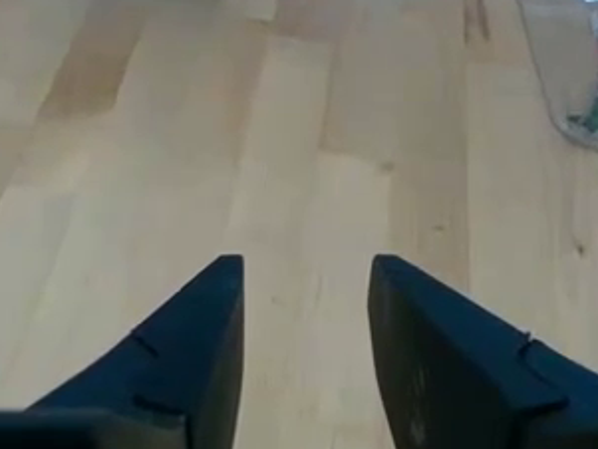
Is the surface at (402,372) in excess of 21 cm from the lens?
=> Nope
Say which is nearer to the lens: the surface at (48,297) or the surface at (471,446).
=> surface at (471,446)
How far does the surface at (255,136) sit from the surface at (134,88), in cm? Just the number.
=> 9.4
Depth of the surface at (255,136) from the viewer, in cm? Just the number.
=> 41.8
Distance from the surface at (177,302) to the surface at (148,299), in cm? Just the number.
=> 28.3
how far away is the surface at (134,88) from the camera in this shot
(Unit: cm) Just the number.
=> 43.3
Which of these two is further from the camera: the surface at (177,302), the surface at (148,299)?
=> surface at (148,299)
